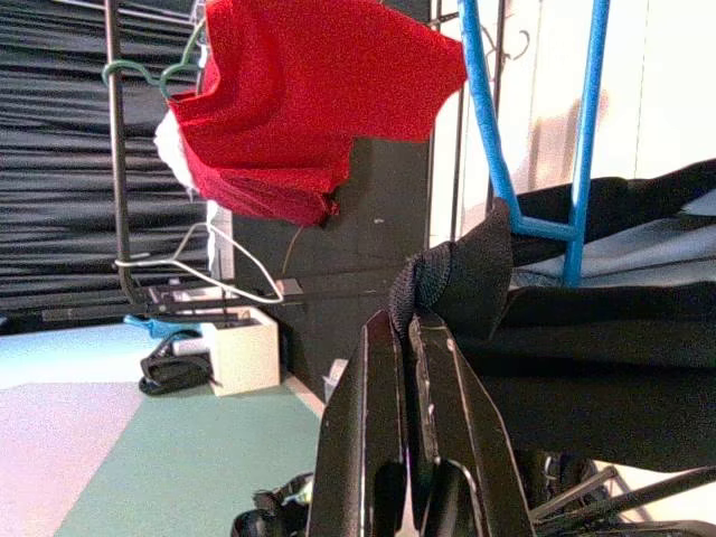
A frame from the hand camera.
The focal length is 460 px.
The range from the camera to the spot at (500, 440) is 7 centimetres.
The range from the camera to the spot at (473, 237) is 12 centimetres.
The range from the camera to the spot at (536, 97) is 102 centimetres.
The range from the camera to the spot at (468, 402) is 7 centimetres.
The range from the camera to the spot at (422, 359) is 8 centimetres.
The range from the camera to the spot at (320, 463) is 7 centimetres.
